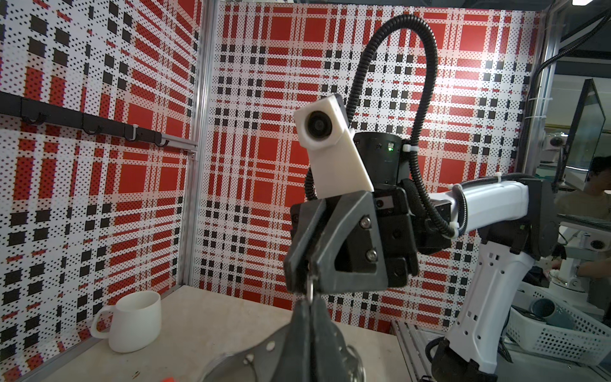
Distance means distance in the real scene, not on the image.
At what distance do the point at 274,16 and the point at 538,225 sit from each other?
2.766ft

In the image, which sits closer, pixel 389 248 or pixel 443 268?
pixel 389 248

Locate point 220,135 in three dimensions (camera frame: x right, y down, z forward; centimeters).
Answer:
(-31.6, -17.8, 76.3)

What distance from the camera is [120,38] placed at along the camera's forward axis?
478mm

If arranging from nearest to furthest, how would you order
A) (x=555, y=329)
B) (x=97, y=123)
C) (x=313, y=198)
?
(x=313, y=198) < (x=97, y=123) < (x=555, y=329)

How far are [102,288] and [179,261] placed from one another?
24.2 cm

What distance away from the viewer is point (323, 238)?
11.9 centimetres

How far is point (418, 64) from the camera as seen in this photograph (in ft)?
2.121

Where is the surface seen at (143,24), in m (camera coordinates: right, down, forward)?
(-0.405, -0.375, 0.523)

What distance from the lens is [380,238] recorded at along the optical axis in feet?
0.533

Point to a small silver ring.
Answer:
(309, 290)

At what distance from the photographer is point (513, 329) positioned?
65.8cm

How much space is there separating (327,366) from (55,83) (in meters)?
0.609

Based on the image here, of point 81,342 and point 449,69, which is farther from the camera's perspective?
point 449,69

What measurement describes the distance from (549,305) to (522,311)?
91mm

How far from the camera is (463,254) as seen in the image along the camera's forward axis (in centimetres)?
65.9

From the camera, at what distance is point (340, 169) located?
0.181 m

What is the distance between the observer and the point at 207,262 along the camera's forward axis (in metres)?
0.800
